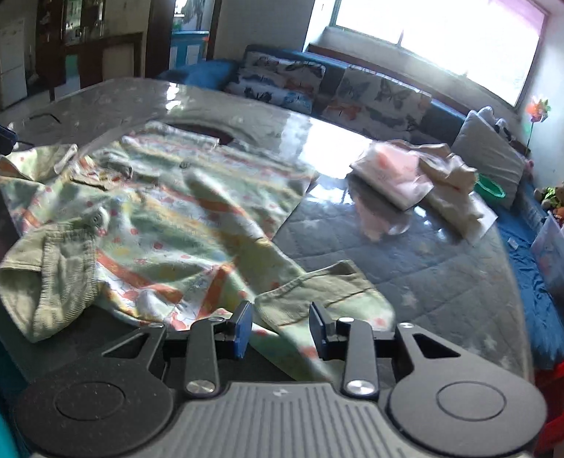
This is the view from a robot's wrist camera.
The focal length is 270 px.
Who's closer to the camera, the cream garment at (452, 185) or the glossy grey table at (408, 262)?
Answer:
The glossy grey table.
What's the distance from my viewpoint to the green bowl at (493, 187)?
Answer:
About 1336 mm.
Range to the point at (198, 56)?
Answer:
About 3144 mm.
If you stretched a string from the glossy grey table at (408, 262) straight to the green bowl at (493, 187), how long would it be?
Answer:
About 1599 mm.
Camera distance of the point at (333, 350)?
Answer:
About 88 mm.
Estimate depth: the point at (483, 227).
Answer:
About 426 mm.
